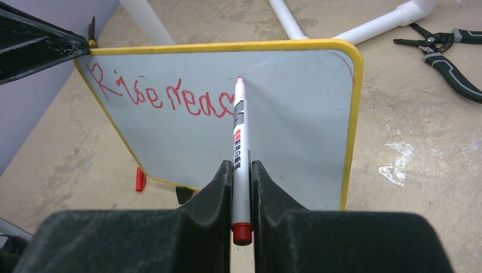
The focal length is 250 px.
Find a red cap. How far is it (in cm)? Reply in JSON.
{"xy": [241, 228], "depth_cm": 10.2}
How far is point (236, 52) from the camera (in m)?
0.191
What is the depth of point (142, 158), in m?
0.355
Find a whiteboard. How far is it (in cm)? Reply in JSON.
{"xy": [161, 86], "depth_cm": 24.7}
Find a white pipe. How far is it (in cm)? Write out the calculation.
Pixel: (144, 23)
Edges: (140, 27), (155, 15)
Span in pixels = √((155 - 140)² + (27 - 15)²) = 19 px
Actual span ≈ 2.3 cm
Depth = focal length × actual span / span in pixels = 250 × 2.3 / 19 = 30.3 cm
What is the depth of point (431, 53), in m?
0.360
